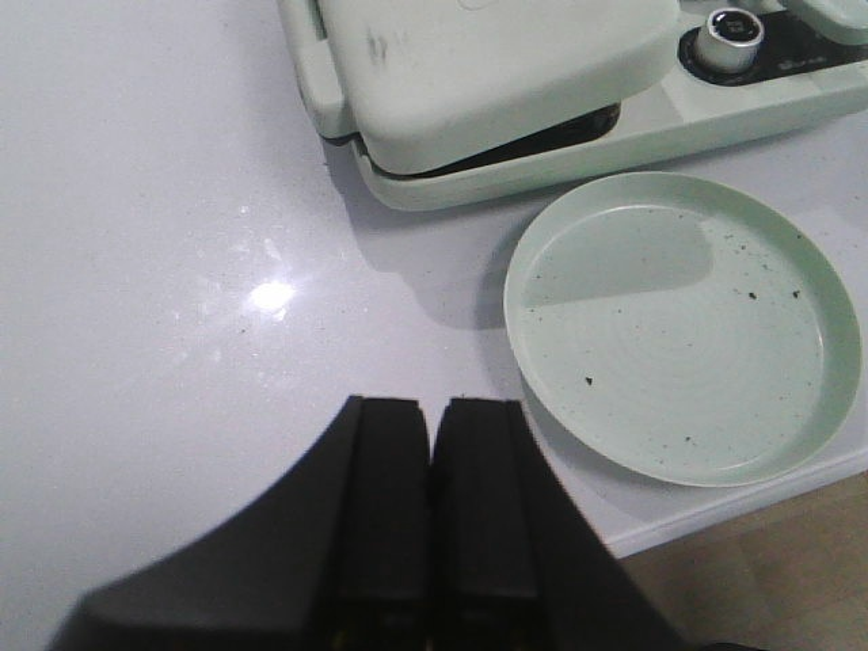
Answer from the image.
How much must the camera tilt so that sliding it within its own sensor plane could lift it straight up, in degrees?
64°
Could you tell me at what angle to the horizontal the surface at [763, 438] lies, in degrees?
1°
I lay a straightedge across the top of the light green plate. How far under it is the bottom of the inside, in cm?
1.5 centimetres
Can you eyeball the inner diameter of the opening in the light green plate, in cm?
16.9 centimetres
